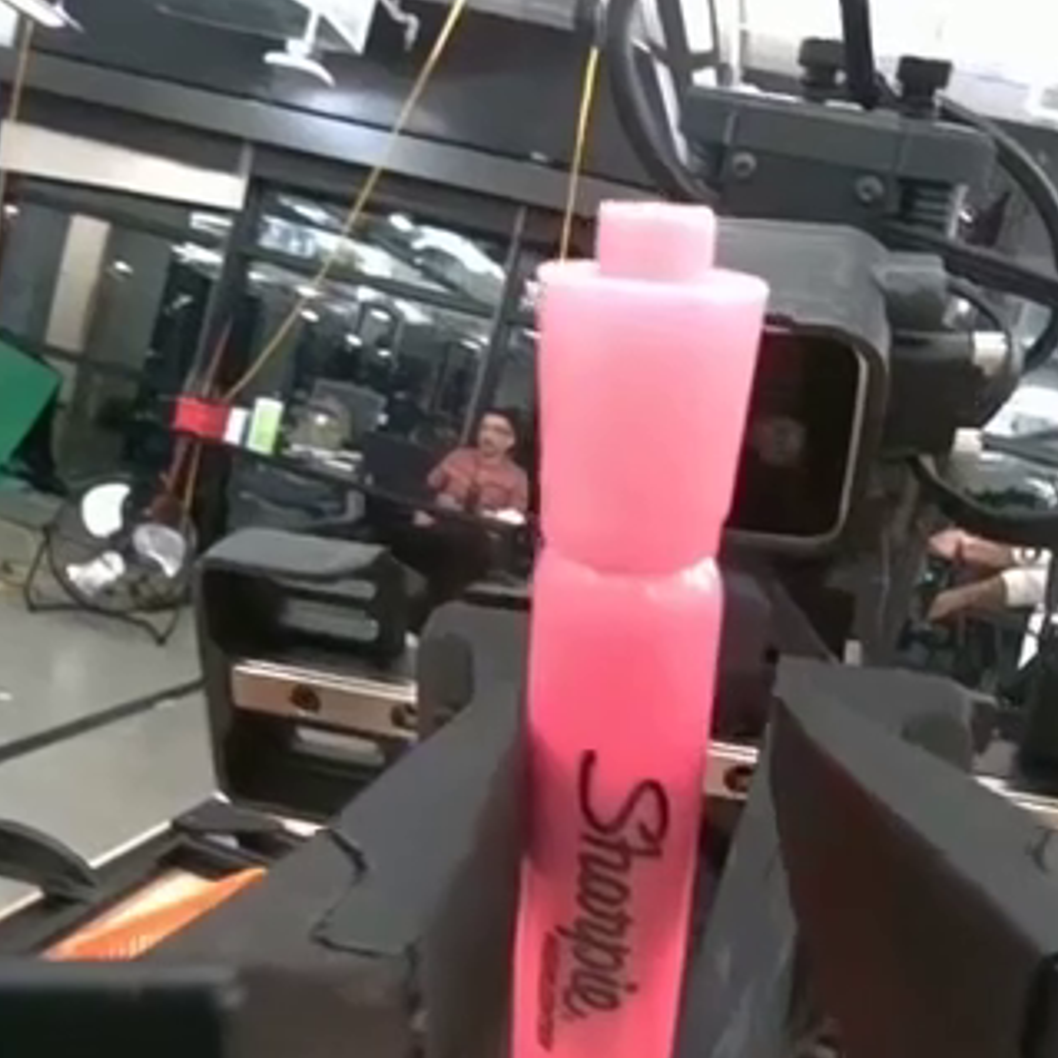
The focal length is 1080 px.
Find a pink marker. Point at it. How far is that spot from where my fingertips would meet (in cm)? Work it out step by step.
Where the fingertips would meet: at (660, 749), depth ≈ 11.0 cm
Pink marker: at (645, 316), depth ≈ 8.2 cm
Ahead = object depth − fingertip depth = 8.2 − 11.0 = -2.8 cm
Right of the fingertips ≈ -0.4 cm
Down from the fingertips ≈ -3.8 cm
Distance = √(ahead² + right² + down²) = √((-2.8)² + (-0.4)² + (-3.8)²) = 4.7 cm
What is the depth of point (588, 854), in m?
0.098
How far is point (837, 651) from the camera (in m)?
0.186
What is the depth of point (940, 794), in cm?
8.1
